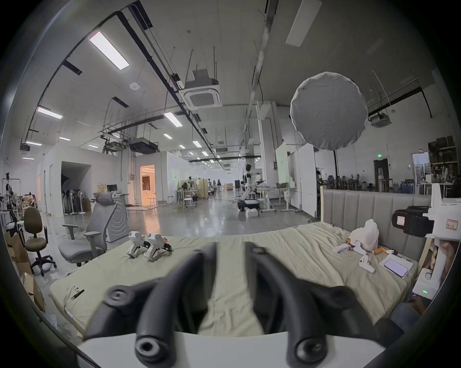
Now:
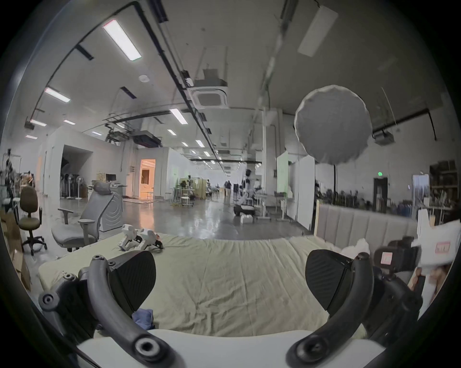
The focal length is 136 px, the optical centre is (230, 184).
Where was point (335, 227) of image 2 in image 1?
[341, 211]
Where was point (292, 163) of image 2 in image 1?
[290, 153]
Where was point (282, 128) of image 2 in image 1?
[277, 120]
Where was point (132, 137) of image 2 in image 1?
[129, 145]
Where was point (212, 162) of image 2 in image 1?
[211, 161]
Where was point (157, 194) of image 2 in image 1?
[160, 198]
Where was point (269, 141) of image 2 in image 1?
[266, 135]
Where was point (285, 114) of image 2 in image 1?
[279, 106]
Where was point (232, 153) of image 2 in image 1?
[230, 150]
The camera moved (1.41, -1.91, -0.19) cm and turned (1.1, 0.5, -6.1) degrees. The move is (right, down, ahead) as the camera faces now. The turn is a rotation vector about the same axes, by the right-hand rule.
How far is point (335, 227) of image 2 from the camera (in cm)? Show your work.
In image 1: (341, 211)
Lens distortion: too large to triangulate
Depth ≈ 92.5 cm
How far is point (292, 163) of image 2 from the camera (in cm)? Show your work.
In image 1: (290, 153)
Lens distortion: small
Without the rotation = (290, 153) rotated by (-1.1, -0.5, 6.1) degrees = (291, 162)
Parallax in x = 291 − 292 = -1 px, too small to triangulate
Depth ≈ 414.3 cm
